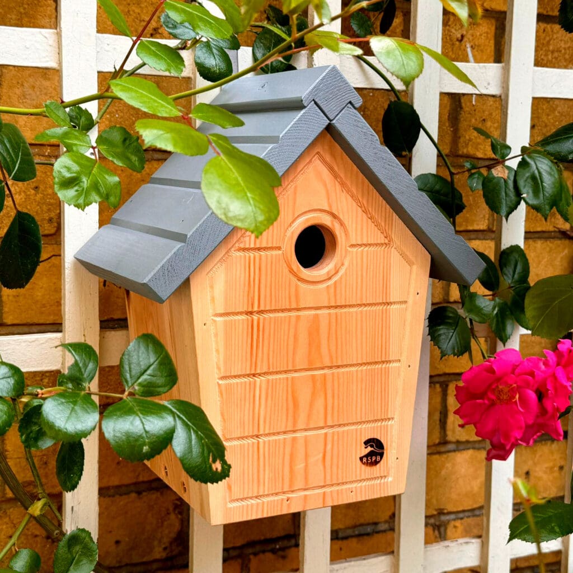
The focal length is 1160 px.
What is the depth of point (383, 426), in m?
0.811
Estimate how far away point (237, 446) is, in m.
0.761
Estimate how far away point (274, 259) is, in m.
0.751
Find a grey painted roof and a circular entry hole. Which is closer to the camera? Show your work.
Grey painted roof: pixel (273, 137), depth: about 72.8 cm
Circular entry hole: pixel (314, 247), depth: about 85.3 cm
Compare the depths: 72.8 < 85.3
Answer: grey painted roof
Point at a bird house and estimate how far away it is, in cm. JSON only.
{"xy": [289, 300], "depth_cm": 75.9}
